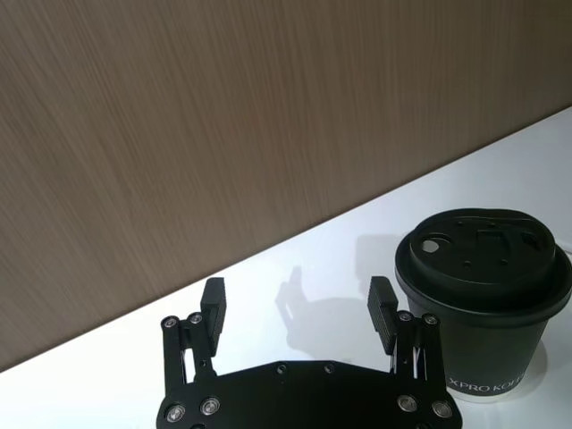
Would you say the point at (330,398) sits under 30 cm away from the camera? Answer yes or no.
yes

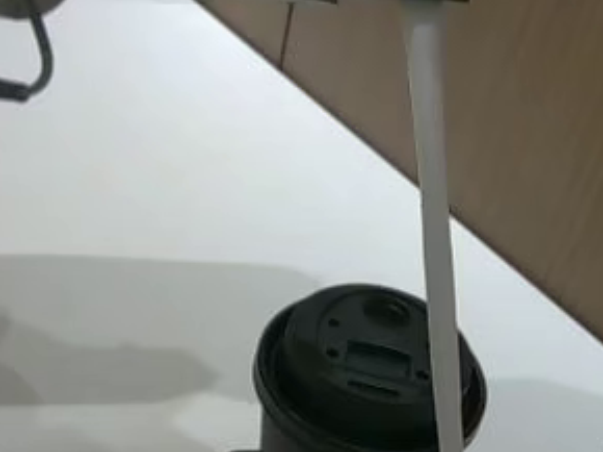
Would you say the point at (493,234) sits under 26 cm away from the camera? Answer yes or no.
no

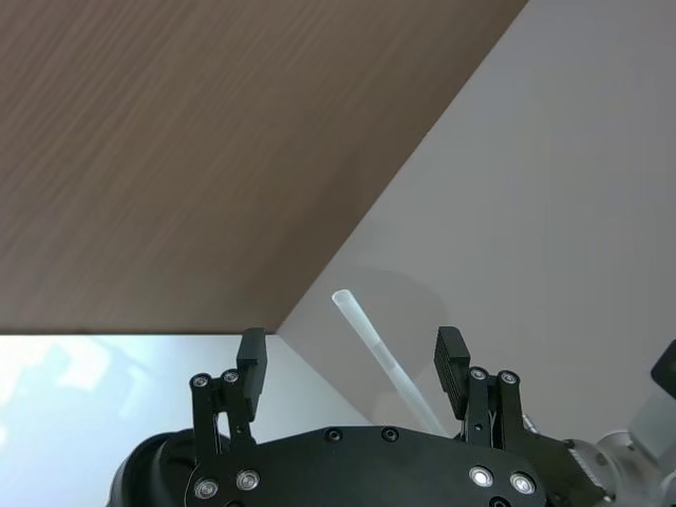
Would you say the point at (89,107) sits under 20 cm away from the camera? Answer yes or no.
no

